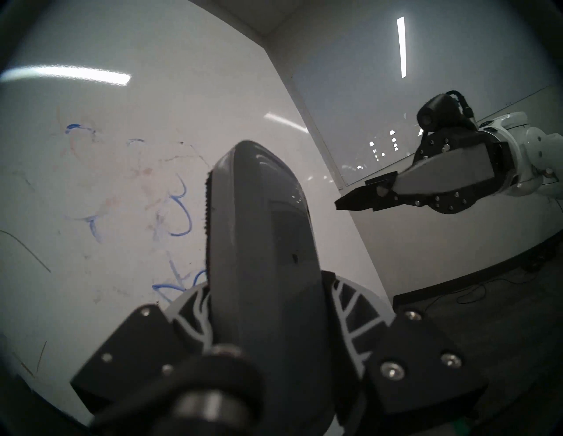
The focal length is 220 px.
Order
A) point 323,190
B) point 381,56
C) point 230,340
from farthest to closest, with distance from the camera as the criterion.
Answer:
point 381,56, point 323,190, point 230,340

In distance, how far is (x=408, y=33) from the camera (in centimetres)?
145.4

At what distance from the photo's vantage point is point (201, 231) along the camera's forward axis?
0.255 metres

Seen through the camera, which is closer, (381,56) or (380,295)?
(380,295)

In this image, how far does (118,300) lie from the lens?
159 mm

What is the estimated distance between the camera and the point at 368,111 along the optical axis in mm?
1773

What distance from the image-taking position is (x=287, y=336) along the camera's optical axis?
6.8 cm

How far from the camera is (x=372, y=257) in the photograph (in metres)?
1.980

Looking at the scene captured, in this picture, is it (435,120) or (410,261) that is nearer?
(435,120)

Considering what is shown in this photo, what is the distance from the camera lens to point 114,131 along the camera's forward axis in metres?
0.210

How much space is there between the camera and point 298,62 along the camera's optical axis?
2.004 m

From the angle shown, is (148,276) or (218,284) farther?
(148,276)

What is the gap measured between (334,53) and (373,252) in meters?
1.897

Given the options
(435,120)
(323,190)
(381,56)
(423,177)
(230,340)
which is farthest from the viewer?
(381,56)

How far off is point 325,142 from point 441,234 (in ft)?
4.271

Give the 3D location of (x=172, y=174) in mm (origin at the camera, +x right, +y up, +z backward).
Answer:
(-133, 51, -253)

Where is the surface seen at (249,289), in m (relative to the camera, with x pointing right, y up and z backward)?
(-0.010, -0.023, -0.068)

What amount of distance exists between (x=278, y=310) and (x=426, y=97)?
2.107 m

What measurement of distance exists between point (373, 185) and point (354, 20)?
7.663ft

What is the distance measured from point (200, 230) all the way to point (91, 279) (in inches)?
4.91

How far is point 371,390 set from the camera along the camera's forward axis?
48mm

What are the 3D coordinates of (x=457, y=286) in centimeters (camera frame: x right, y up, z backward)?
(153.3, -60.4, -163.5)

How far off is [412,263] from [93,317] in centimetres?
215.9
